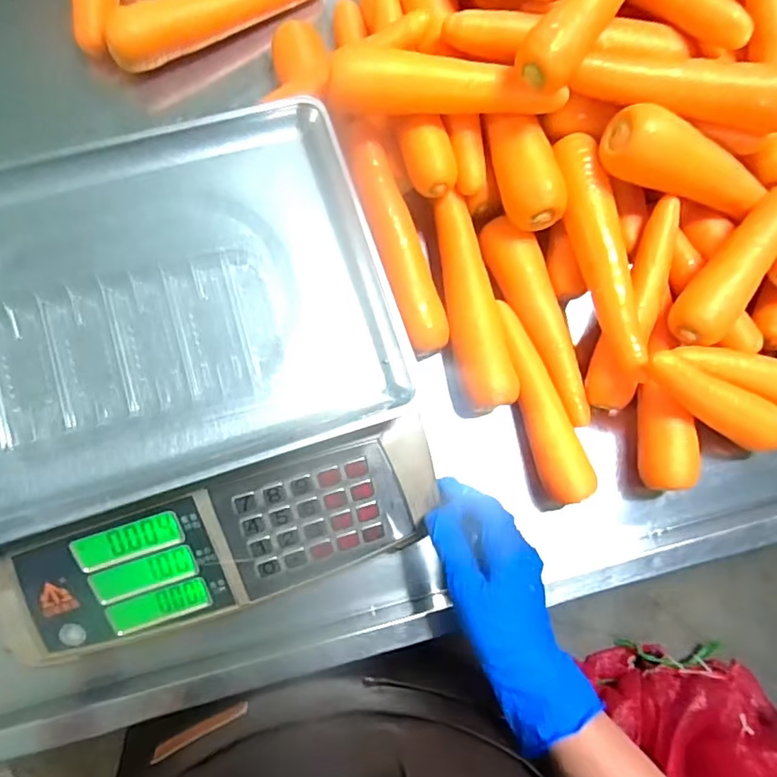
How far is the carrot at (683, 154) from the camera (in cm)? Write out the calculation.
Edge pixels: (602, 134), (766, 191)
Physical size: about 14.8 cm
Size in pixels = sqrt((766 - 602)^2 + (191 - 134)^2) = 174 px
Focal length: about 560 px
Depth = focal length * physical size / size in pixels = 560 * 14.8 / 174 = 47.6 cm
